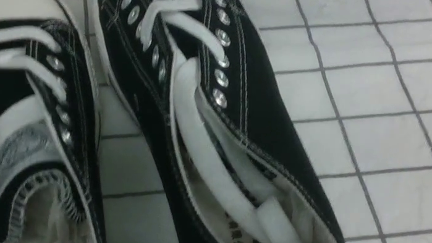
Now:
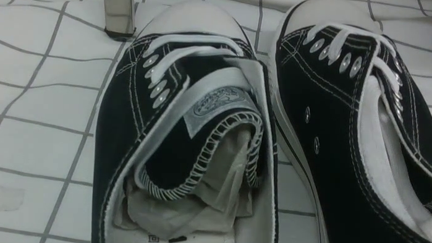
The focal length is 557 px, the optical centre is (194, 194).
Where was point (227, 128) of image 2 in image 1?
[34, 180]
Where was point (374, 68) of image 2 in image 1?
[191, 45]
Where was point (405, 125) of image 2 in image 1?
[227, 112]
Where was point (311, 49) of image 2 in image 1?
[129, 19]
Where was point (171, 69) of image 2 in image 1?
out of view
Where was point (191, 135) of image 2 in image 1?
out of view
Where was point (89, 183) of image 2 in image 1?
out of view
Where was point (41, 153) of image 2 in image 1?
out of view
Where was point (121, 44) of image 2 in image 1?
out of view
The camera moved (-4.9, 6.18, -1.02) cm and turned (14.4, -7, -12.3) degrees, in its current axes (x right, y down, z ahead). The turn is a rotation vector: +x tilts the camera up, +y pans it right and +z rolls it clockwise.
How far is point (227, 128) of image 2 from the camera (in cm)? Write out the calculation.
Match in image 1: (34, 180)
Lens distortion: small
With the camera's turn undone = (34, 180) rotated by (-14.4, 7, 12.3) degrees = (95, 293)
Disparity in y = 293 - 128 = 165 px
Pixels from centre = 293 - 194 = 99 px
Depth = (focal length · move down - pixels from centre · move ahead) / disparity = (557 · 6.18 - 99 · (-1.02)) / 165 = (3442.26 - (-100.98)) / 165 = 3543.24 / 165 = 21.5 cm
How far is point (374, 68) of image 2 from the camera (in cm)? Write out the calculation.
Match in image 1: (191, 45)
Lens distortion: small
With the camera's turn undone = (191, 45) rotated by (-14.4, 7, 12.3) degrees = (274, 197)
Disparity in y = 197 - 68 = 129 px
Pixels from centre = 197 - 194 = 3 px
Depth = (focal length · move down - pixels from centre · move ahead) / disparity = (557 · 6.18 - 3 · (-1.02)) / 129 = (3442.26 - (-3.06)) / 129 = 3445.32 / 129 = 26.7 cm
